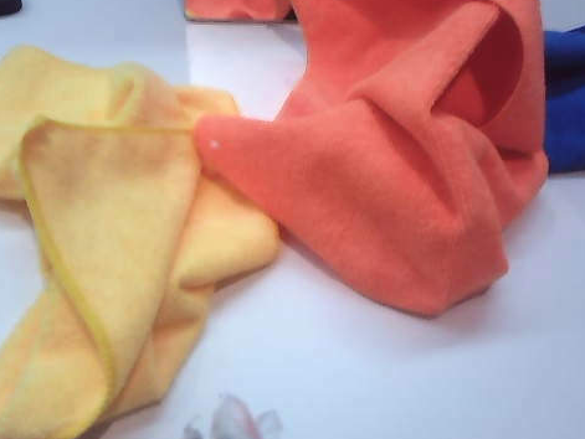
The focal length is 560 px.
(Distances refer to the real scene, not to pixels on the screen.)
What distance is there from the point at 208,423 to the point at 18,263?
122 mm

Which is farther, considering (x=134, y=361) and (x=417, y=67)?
(x=417, y=67)

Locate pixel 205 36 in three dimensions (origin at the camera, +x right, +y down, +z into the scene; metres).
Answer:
(-0.065, -0.137, 0.424)

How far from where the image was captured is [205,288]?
0.854ft

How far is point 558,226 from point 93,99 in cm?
28.9

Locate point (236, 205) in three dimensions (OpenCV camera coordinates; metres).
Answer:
(-0.030, -0.008, 0.304)

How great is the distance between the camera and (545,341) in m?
0.288

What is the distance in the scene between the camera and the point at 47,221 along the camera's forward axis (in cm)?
23.1

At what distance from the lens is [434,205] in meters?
0.258

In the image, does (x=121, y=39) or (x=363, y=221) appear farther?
(x=121, y=39)

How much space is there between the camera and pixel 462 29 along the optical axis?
293 mm

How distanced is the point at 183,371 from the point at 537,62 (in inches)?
9.39

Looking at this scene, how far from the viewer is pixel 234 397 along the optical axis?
0.240 meters

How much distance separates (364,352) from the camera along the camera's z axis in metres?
0.265

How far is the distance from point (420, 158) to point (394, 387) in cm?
10.5

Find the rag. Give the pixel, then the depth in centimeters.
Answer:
(415,153), 26.4 centimeters

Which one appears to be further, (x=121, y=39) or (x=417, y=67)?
(x=121, y=39)

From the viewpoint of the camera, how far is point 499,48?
1.009 ft
